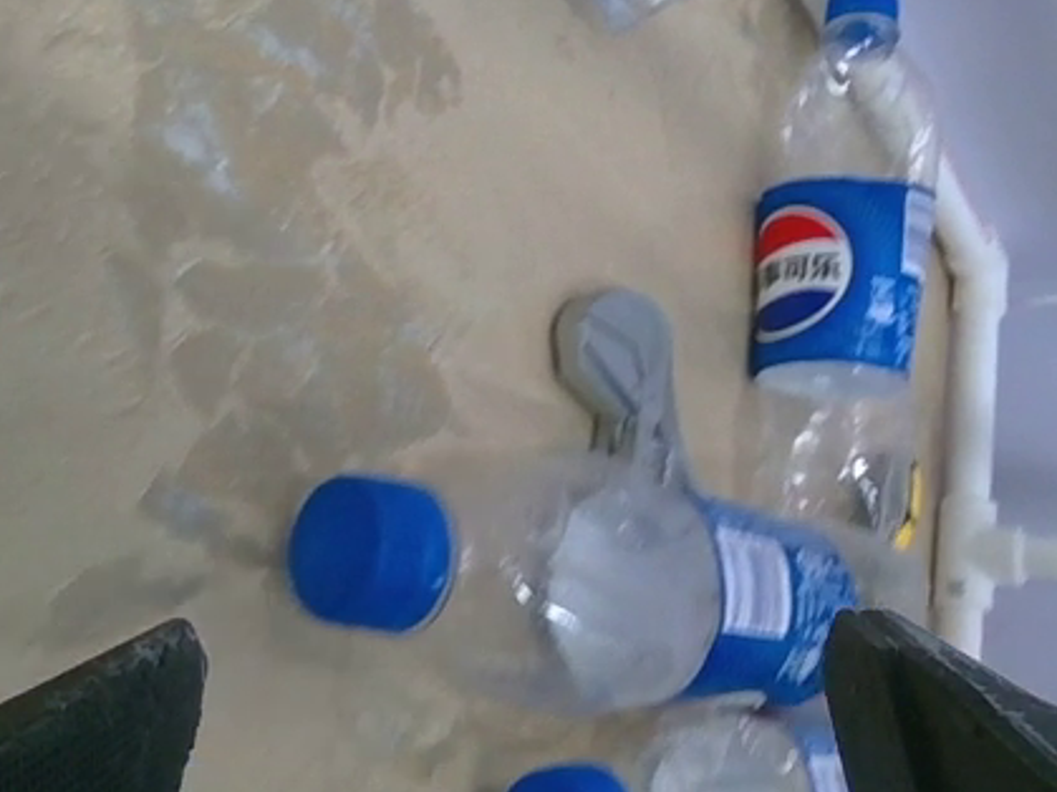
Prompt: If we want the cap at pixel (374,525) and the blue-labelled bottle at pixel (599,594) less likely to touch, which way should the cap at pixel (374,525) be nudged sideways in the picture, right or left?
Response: left

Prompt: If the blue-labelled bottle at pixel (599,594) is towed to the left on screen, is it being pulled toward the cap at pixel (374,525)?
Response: yes

